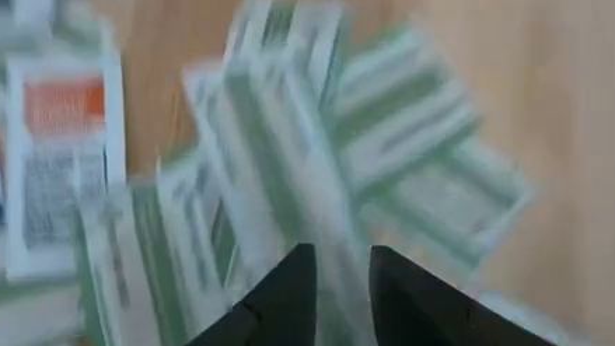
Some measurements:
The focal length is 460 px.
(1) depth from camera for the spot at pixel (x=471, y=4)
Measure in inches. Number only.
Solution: 5.4
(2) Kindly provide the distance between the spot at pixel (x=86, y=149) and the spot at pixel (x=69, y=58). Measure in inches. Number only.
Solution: 1.1
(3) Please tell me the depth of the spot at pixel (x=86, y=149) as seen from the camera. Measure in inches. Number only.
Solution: 4.8
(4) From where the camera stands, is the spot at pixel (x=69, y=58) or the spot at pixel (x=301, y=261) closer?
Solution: spot at pixel (x=301, y=261)
